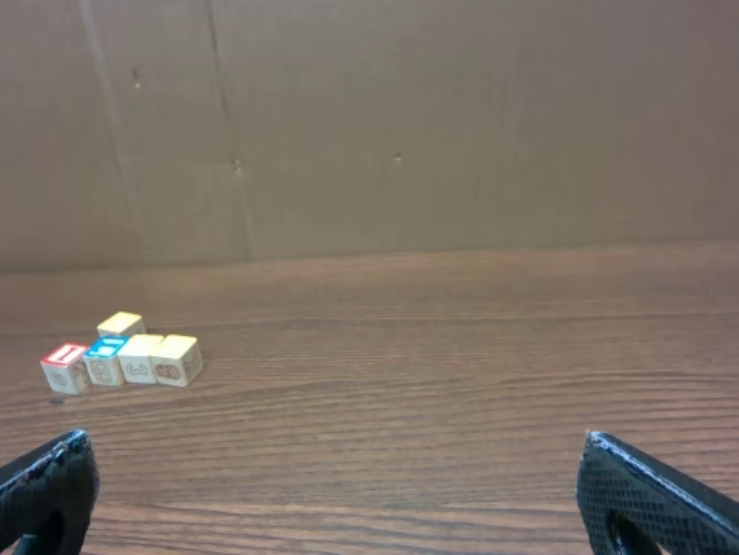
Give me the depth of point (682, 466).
31.8 centimetres.
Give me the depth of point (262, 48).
52.9 centimetres.
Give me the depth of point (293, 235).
62.7 centimetres.
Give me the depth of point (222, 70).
53.9 centimetres.
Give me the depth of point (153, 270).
63.1 centimetres.
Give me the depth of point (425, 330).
47.0 centimetres.
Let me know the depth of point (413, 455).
33.5 centimetres.
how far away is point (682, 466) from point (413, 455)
16.3 centimetres.
